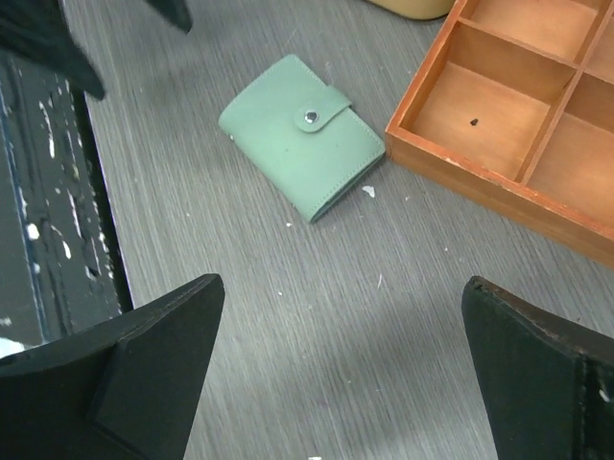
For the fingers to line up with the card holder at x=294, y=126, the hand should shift 1.3 in left.
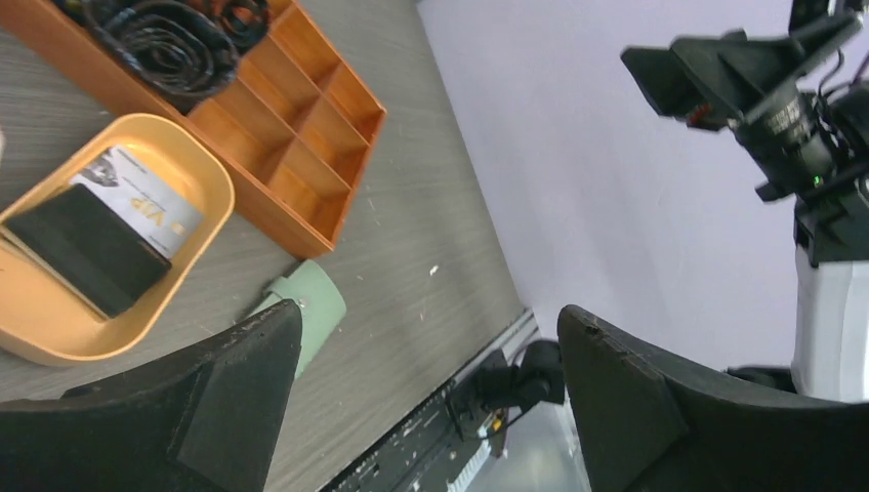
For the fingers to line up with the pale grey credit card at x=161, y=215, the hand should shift 8.5 in left.
